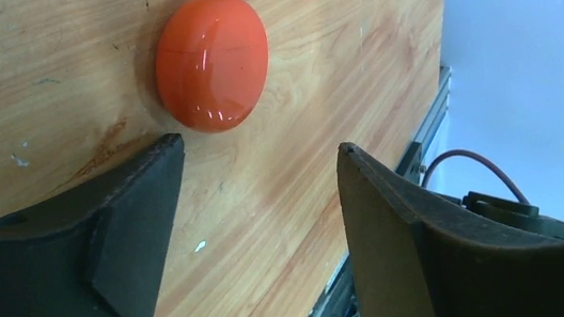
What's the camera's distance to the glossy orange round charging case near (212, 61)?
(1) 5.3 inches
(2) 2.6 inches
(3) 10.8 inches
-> 1
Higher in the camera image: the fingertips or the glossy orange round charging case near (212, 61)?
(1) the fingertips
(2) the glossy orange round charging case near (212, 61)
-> 2
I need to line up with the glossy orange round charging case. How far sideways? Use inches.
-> 0.5 inches to the left
